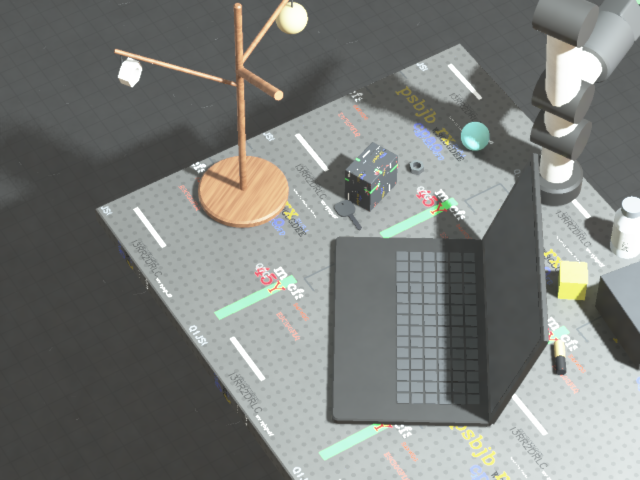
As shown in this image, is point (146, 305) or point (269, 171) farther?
point (146, 305)

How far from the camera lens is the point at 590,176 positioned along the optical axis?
4321mm

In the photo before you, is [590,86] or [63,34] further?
[63,34]

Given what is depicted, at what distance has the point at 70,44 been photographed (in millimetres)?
4544

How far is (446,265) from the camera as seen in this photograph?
3.075 m

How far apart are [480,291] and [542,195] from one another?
0.197m

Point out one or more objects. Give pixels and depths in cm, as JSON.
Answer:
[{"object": "laptop", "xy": [440, 319], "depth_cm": 301.4}, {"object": "block", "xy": [572, 280], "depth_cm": 302.8}]

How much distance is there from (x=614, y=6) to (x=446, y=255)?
16.96 inches

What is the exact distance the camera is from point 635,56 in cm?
453.3

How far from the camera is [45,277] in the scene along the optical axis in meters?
4.149

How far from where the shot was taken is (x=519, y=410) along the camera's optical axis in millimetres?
2933

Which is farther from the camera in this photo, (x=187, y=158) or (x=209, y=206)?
(x=187, y=158)

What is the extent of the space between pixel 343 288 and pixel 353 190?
16.9 centimetres

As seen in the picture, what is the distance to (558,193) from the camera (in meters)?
3.138

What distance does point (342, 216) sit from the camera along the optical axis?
3.146m

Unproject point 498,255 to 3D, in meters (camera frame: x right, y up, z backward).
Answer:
(0.248, -0.022, -3.016)

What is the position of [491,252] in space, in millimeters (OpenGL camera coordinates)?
(241, -18, -3050)

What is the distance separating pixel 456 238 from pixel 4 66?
1.660m
